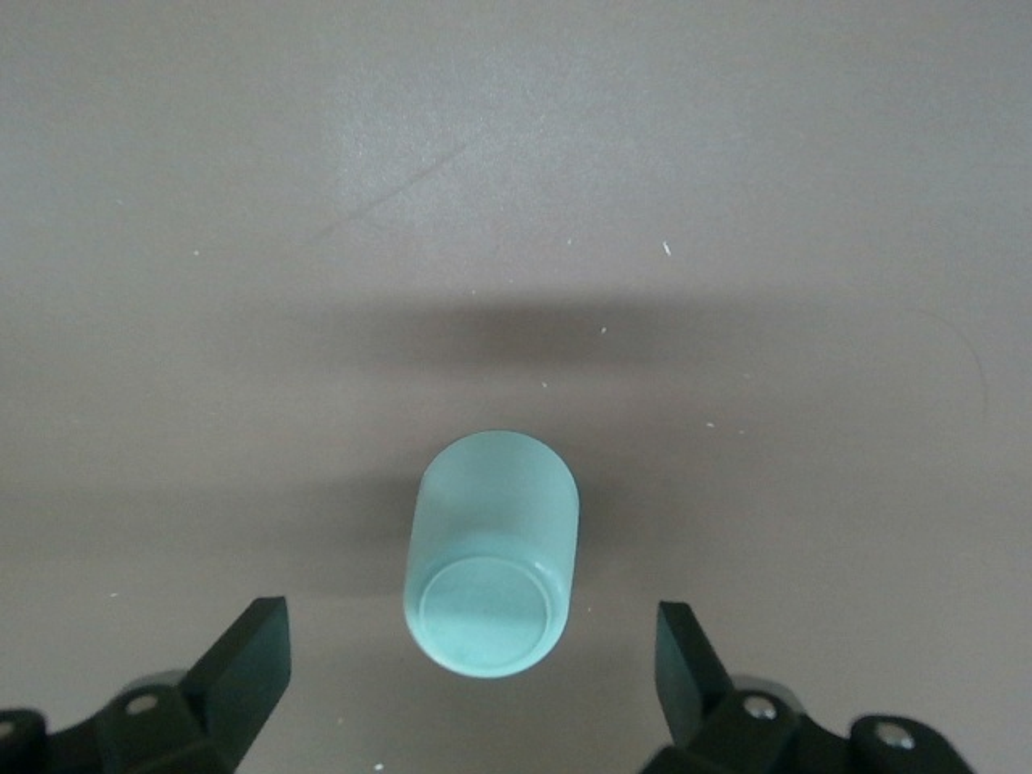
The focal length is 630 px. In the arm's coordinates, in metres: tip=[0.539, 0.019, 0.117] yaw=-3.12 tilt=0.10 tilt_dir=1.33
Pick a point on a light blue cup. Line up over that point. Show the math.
Light blue cup: pixel (489, 579)
Where the gripper would land: (487, 556)
Gap right in the picture ≈ 0.000 m
Gap up in the picture ≈ -0.009 m
Picture right, in the arm's axes = (cos(yaw), sin(yaw)) = (cos(-3.12), sin(-3.12)) = (-1.000, -0.022)
Picture up, in the arm's axes = (-sin(yaw), cos(yaw)) = (0.022, -1.000)
Move = gap right × picture right + gap up × picture up = 0.000 × (-1.000, -0.022) + (-0.009) × (0.022, -1.000) = (0.000, 0.009) m
New position = tip + move = (0.539, 0.019) + (0.000, 0.009) = (0.539, 0.028) m
Length of the move = √(0.000² + 0.009²) = 0.009 m
Lined up before the move (within 0.02 m)? 0.009 < 0.02, so yes
